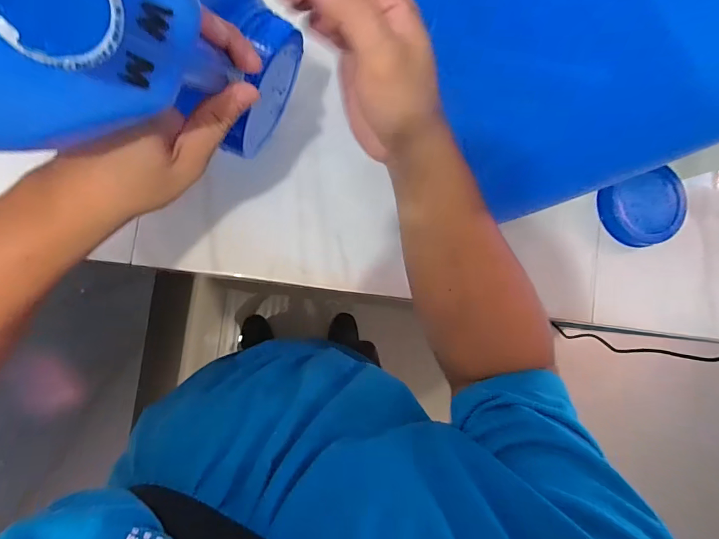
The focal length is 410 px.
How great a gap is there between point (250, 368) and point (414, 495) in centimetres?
25.4

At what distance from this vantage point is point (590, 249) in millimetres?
565

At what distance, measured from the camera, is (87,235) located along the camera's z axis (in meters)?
0.252

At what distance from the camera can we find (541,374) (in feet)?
1.042

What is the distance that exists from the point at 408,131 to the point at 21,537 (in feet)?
0.985

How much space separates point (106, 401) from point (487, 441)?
2.556ft

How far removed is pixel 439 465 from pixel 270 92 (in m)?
0.316

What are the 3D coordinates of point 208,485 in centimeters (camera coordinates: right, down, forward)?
(-10.6, 15.2, 29.1)

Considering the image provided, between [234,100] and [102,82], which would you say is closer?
[102,82]

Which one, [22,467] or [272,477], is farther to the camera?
[22,467]

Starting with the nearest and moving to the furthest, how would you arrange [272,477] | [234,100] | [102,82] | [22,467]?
[102,82] → [234,100] → [272,477] → [22,467]

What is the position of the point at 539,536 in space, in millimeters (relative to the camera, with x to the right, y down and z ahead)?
(90, 134, 206)

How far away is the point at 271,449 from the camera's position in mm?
312

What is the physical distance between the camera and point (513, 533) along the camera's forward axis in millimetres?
210

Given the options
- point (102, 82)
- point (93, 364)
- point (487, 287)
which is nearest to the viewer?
point (102, 82)

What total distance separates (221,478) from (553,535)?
214 millimetres

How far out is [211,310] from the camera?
138.9 centimetres

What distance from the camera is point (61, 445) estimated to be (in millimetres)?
662

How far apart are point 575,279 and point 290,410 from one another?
17.11 inches

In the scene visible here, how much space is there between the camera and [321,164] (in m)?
0.514

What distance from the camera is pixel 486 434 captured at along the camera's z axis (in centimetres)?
27.9

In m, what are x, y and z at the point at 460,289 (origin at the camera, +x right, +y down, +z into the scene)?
(0.078, 0.015, 0.319)
